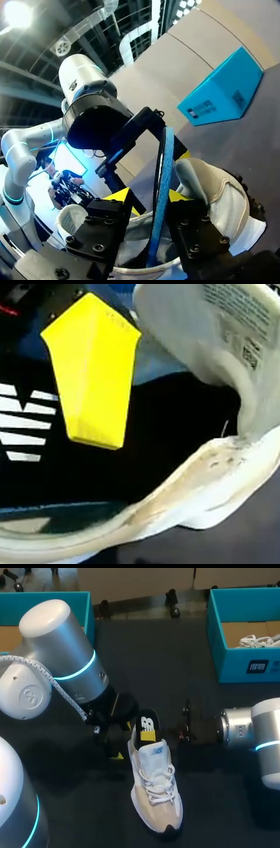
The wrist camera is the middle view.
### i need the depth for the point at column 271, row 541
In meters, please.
0.207m.

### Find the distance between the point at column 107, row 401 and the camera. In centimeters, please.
8.2cm.

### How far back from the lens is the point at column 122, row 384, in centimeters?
8.8cm.

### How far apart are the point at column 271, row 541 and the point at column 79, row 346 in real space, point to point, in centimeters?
22.3cm.

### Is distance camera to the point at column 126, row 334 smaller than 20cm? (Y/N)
Y.

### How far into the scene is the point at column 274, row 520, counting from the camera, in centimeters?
21.8cm.

